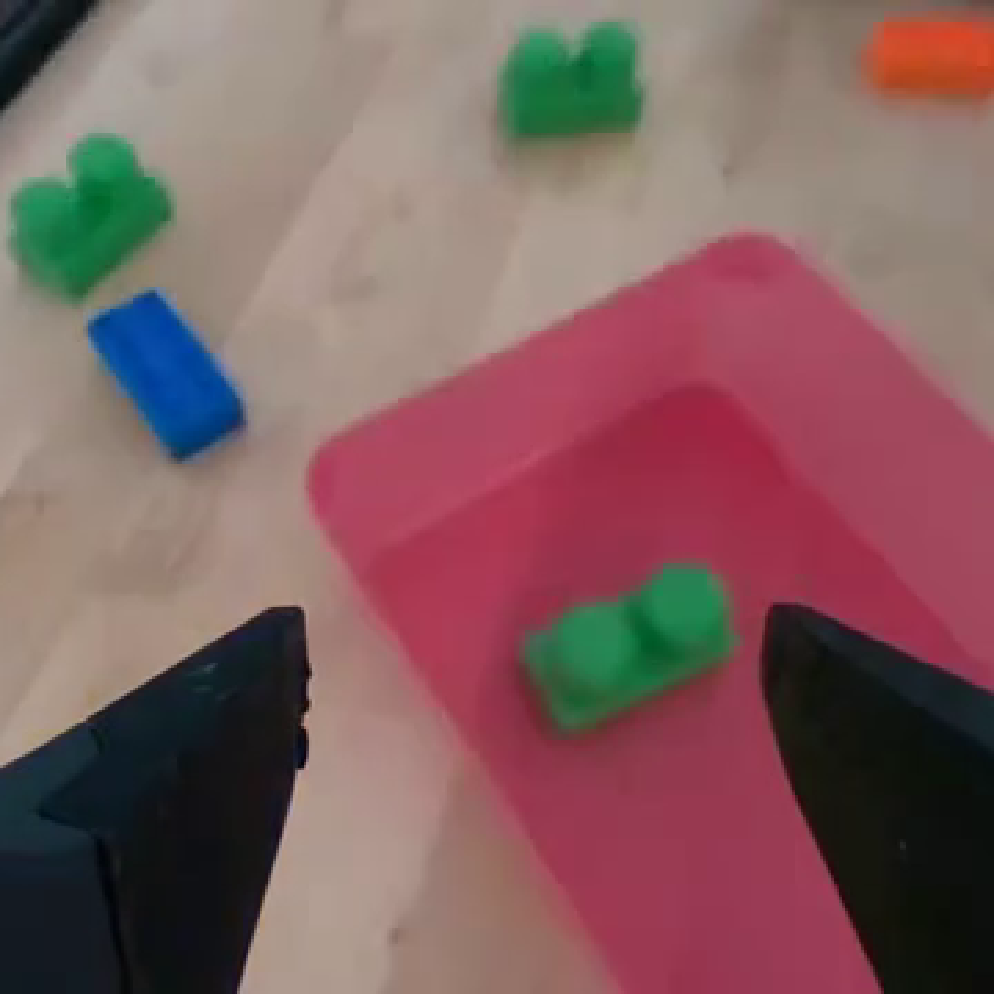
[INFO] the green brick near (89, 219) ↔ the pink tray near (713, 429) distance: 26.1cm.
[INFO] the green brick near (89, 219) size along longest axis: 6.1cm.
